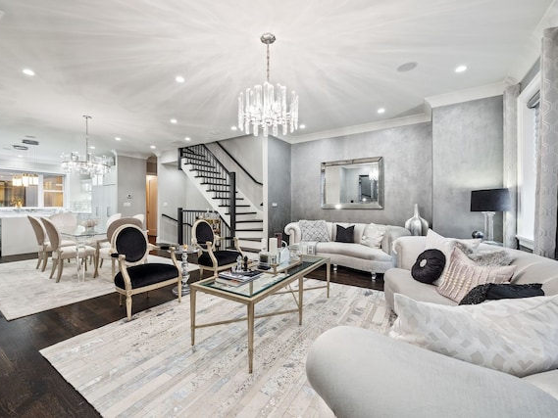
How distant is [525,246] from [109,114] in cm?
676

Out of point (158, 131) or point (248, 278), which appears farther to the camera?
point (158, 131)

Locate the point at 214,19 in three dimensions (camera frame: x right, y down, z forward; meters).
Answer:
(-0.61, -1.78, 2.31)

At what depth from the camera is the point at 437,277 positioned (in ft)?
7.87

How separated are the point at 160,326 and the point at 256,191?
16.1ft

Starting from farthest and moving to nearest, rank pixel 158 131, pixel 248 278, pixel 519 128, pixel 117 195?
pixel 117 195 > pixel 158 131 > pixel 519 128 > pixel 248 278

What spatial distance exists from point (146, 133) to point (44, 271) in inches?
138

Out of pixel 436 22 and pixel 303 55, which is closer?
pixel 436 22

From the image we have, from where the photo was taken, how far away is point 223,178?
7484 mm

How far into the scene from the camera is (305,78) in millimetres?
3448

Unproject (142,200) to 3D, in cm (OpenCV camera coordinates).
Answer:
(-469, -31, 834)

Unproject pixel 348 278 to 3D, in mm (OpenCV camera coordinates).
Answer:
(1144, 1157, 4217)

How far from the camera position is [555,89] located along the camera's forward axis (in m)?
2.25

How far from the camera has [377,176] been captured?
541 centimetres

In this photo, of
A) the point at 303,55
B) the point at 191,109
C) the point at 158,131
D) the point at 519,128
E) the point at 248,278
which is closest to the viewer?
the point at 248,278

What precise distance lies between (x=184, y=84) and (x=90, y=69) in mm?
1145

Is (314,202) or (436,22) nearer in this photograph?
(436,22)

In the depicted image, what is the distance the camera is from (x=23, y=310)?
266 centimetres

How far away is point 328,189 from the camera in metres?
5.96

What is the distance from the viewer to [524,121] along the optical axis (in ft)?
11.0

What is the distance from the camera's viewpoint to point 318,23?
7.83 ft

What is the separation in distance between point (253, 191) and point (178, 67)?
4194mm

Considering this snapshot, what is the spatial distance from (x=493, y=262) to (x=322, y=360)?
203 cm
